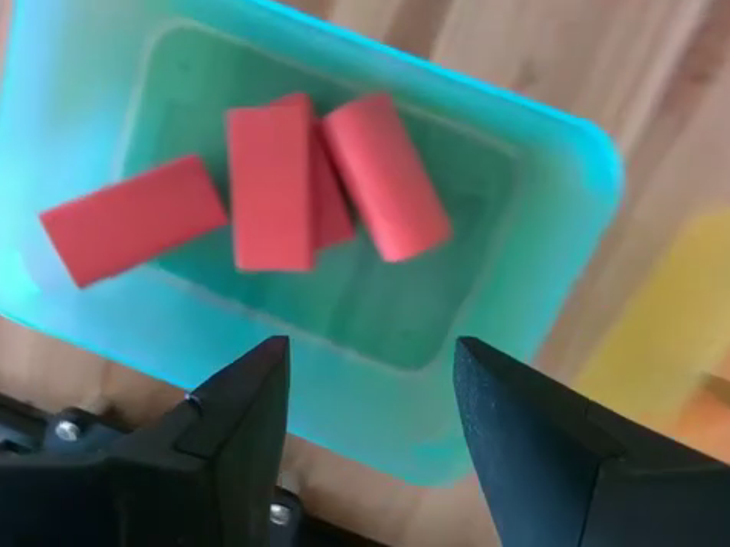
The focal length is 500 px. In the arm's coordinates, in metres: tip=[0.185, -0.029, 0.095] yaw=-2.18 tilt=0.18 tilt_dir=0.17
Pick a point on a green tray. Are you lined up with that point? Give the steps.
Green tray: pixel (546, 195)
Where the gripper would land: (391, 261)
Offset right in the image ≈ 0.059 m
Offset up in the image ≈ 0.030 m
Image right, in the arm's axes = (cos(yaw), sin(yaw)) = (cos(-2.18), sin(-2.18)) = (-0.572, -0.820)
Image up, in the arm's axes = (-sin(yaw), cos(yaw)) = (0.820, -0.572)
Move = offset right × image right + offset up × image up = 0.059 × (-0.572, -0.820) + 0.030 × (0.820, -0.572) = (-0.009, -0.066) m
Target = tip + move = (0.185, -0.029) + (-0.009, -0.066) = (0.176, -0.095) m
Distance to move = √((-0.009)² + (-0.066)²) = 0.067 m
Lined up (within 0.02 m)? 0.067 ≥ 0.02, so no
